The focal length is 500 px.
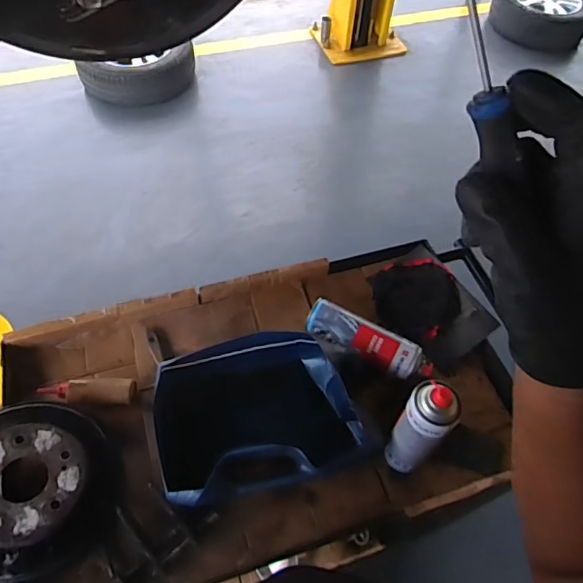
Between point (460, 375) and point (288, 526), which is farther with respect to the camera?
point (460, 375)

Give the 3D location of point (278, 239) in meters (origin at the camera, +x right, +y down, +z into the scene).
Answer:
(-0.055, -0.211, 2.022)

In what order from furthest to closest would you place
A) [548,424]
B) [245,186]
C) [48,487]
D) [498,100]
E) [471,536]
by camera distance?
[245,186]
[471,536]
[48,487]
[548,424]
[498,100]

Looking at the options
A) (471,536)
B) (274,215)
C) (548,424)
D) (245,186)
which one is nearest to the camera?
(548,424)

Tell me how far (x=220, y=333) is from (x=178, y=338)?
76 mm

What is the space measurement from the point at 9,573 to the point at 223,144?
228.4cm

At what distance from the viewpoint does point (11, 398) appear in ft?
2.694

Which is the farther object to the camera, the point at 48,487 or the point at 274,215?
the point at 274,215

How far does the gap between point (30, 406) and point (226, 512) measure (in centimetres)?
33.8

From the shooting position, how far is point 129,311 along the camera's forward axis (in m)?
0.890

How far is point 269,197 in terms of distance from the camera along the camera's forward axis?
251.6 centimetres

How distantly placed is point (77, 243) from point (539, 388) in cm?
213.8

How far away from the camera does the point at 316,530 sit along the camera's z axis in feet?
2.446

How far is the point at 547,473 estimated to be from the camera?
359 millimetres

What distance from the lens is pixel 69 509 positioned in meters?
0.685

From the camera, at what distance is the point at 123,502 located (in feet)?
2.462

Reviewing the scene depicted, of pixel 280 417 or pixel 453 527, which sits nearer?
pixel 280 417

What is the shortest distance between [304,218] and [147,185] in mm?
905

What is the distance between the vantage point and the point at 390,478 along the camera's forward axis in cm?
78.7

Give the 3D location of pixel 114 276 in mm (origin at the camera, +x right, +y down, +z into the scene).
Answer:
(-707, -59, 1979)

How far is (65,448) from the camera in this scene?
725 millimetres

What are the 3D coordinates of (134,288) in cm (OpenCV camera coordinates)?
(-62.1, -1.3, 195.5)

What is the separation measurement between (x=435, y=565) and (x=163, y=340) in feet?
3.707
